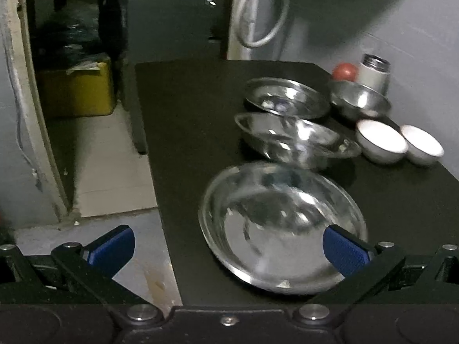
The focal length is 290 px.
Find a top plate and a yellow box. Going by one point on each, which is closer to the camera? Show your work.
Top plate: at (280, 96), depth ≈ 56.0 cm
Yellow box: at (82, 93), depth ≈ 166.9 cm
Compare the depths: 56.0 < 166.9
Answer: top plate
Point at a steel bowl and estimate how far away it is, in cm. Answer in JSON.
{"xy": [265, 215], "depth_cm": 30.4}
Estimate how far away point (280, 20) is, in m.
0.843
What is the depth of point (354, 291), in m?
0.066
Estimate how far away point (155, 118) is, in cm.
45.2
